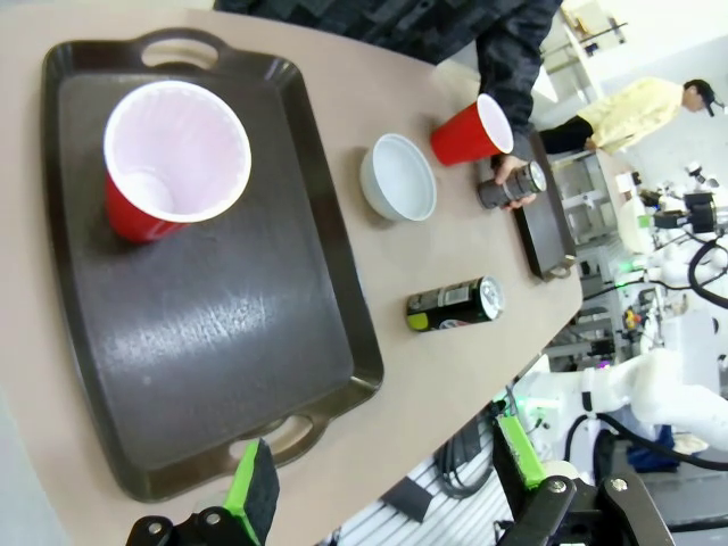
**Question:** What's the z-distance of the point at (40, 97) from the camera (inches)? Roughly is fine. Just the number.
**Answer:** 10

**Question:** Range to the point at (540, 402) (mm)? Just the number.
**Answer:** 1066

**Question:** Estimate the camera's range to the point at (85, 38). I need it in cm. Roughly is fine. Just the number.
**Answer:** 30

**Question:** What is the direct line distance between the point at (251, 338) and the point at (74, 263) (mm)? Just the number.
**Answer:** 179

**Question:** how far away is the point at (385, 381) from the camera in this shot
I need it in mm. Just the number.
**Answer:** 498

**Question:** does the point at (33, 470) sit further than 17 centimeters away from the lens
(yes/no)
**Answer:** Yes

